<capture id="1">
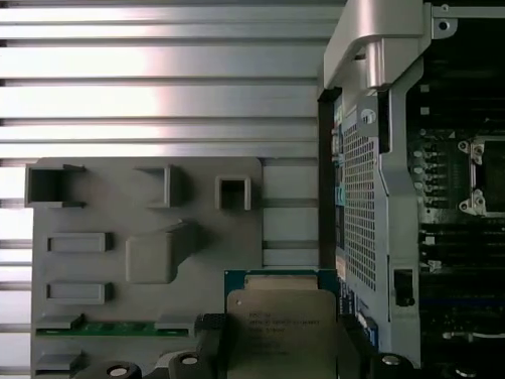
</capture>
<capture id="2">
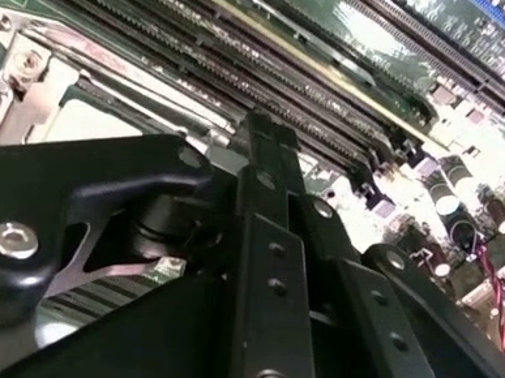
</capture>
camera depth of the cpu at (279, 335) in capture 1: 155 mm
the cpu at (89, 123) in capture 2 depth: 166 mm
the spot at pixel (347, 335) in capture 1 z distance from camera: 136 mm
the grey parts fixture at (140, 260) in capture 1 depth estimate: 242 mm
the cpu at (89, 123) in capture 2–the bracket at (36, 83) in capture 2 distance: 20 mm
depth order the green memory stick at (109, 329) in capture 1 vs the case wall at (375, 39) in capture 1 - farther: The green memory stick
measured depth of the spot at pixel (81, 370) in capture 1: 379 mm
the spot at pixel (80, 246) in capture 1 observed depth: 374 mm
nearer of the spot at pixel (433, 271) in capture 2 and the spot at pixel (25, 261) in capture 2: The spot at pixel (25, 261) in capture 2
